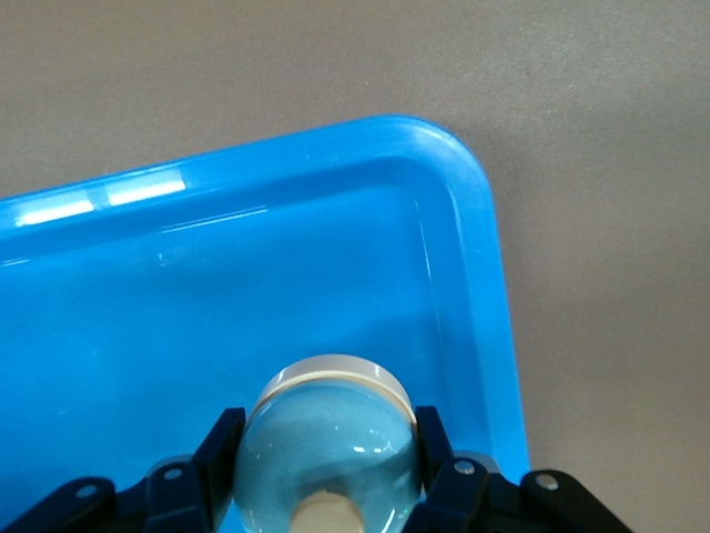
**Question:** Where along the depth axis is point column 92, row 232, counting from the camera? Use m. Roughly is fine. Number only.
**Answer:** 0.17

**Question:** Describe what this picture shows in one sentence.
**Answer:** A black gripper holds a rounded light blue object with a pale rim and knob over a bright blue tray on a grey-brown surface.

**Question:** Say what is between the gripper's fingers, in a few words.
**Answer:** A light blue dome with a pale rim

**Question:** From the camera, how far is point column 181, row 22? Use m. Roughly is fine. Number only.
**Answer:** 0.17

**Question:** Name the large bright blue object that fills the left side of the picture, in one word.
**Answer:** Tray

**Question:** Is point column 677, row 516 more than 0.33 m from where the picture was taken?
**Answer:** No.

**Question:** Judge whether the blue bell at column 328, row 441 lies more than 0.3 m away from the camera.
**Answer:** No.

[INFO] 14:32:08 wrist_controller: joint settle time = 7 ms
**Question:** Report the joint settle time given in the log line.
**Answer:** 7 ms

